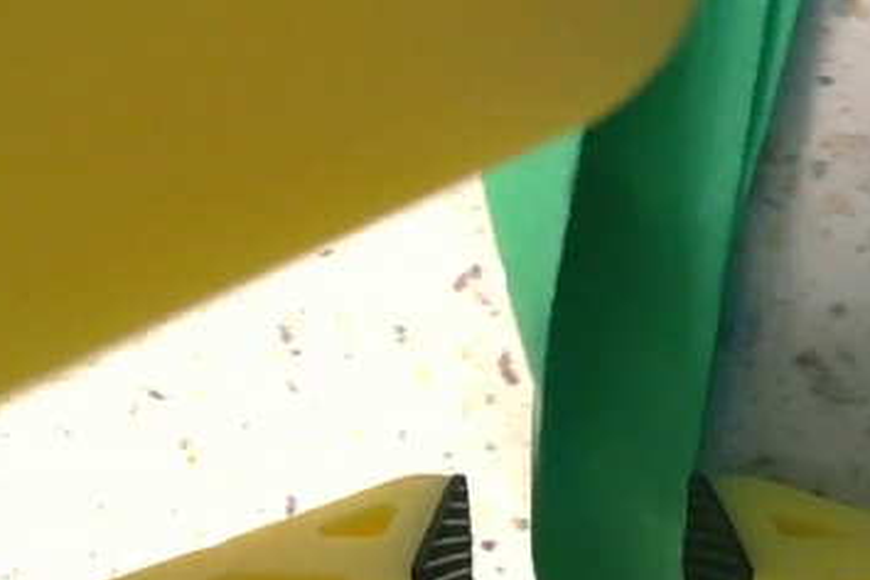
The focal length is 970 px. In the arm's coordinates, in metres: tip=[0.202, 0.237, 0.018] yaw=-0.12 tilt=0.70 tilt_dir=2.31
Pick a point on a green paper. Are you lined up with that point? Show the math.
Green paper: at (618, 217)
Where the gripper would land, going straight down: (631, 488)
Gap right in the picture ≈ 0.000 m
Gap up in the picture ≈ 0.029 m
Picture right, in the arm's axes = (cos(yaw), sin(yaw)) = (cos(-0.12), sin(-0.12)) = (0.993, -0.120)
Picture up, in the arm's axes = (-sin(yaw), cos(yaw)) = (0.120, 0.993)
Move = gap right * picture right + gap up * picture up = 0.000 * (0.993, -0.120) + 0.029 * (0.120, 0.993) = (0.003, 0.029) m
New position = tip + move = (0.202, 0.237) + (0.003, 0.029) = (0.205, 0.266) m
Length of the move = sqrt(0.003^2 + 0.029^2) = 0.029 m
Lined up (within 0.02 m)? 0.029 >= 0.02, so no
